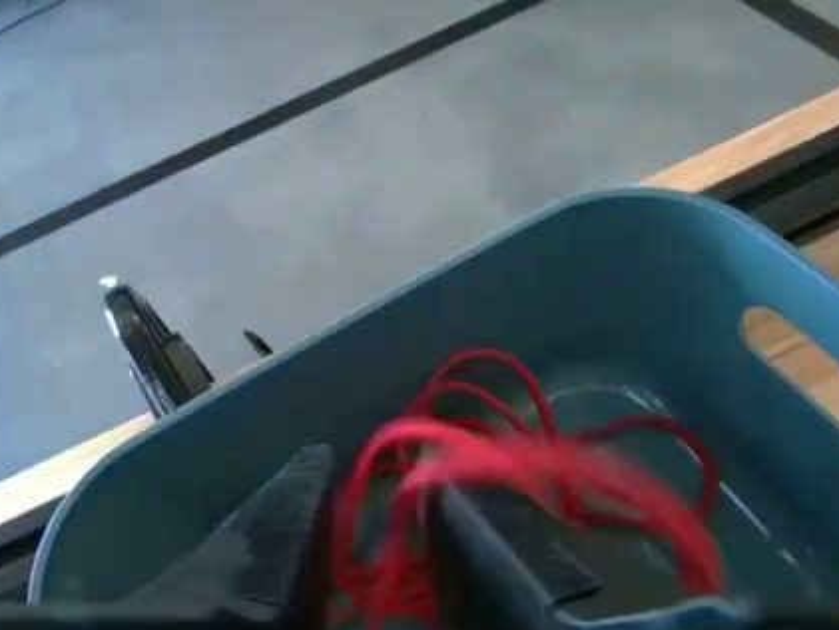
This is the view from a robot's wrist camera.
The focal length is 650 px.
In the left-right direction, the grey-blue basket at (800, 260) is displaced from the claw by 7.6 cm to the right.
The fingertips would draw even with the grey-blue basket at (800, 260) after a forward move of 1.9 cm.
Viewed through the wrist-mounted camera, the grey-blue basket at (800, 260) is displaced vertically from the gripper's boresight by 3.4 cm up.
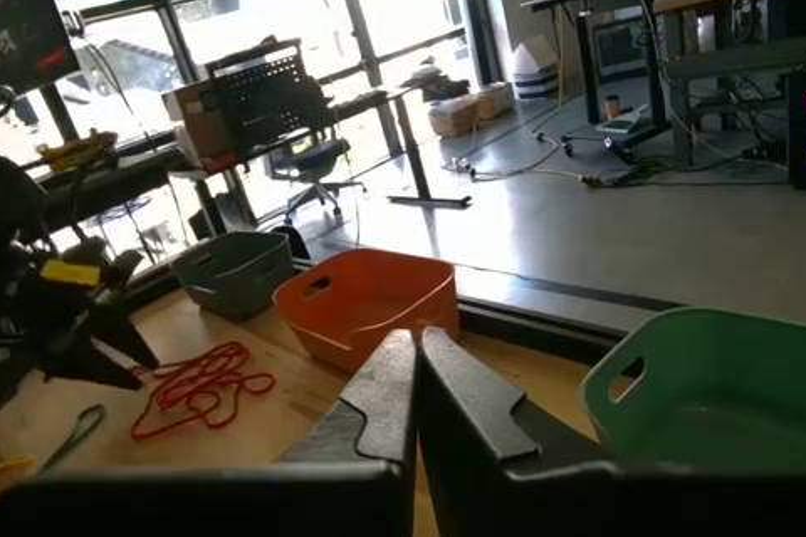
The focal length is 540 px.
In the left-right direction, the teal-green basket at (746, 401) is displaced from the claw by 18.3 cm to the right.
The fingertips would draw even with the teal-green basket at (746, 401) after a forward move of 13.9 cm.
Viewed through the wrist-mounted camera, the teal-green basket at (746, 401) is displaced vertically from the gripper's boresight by 11.1 cm down.
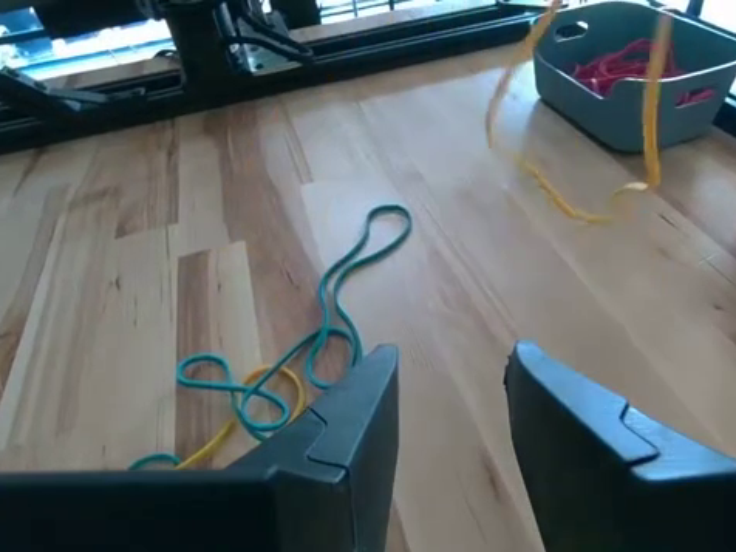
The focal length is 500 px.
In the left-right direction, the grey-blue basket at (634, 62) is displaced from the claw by 16.6 cm to the right.
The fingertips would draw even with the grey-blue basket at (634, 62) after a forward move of 33.6 cm.
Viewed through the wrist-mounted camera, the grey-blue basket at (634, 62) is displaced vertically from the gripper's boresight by 7.7 cm up.
